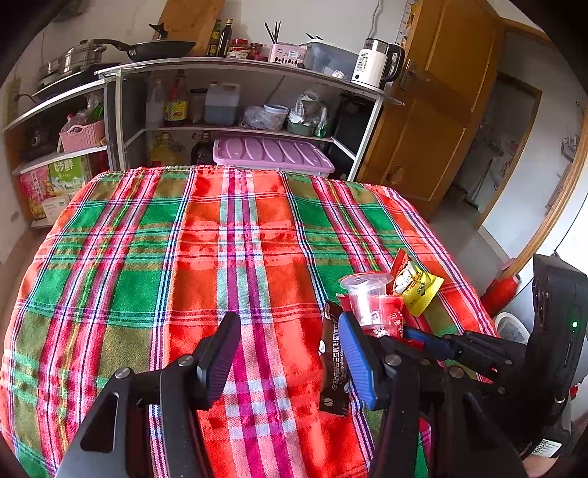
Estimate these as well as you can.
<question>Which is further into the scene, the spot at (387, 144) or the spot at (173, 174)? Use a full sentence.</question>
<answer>Of the spot at (387, 144) and the spot at (173, 174), the one farther from the camera is the spot at (387, 144).</answer>
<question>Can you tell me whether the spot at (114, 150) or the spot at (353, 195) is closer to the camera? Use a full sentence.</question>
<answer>In the comparison between the spot at (114, 150) and the spot at (353, 195), the closer to the camera is the spot at (353, 195).</answer>
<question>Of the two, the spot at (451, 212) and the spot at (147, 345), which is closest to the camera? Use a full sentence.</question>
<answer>Between the spot at (451, 212) and the spot at (147, 345), the one more in the foreground is the spot at (147, 345).</answer>
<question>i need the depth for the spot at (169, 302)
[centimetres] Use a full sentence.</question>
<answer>The range from the camera to the spot at (169, 302) is 15.3 centimeters.</answer>
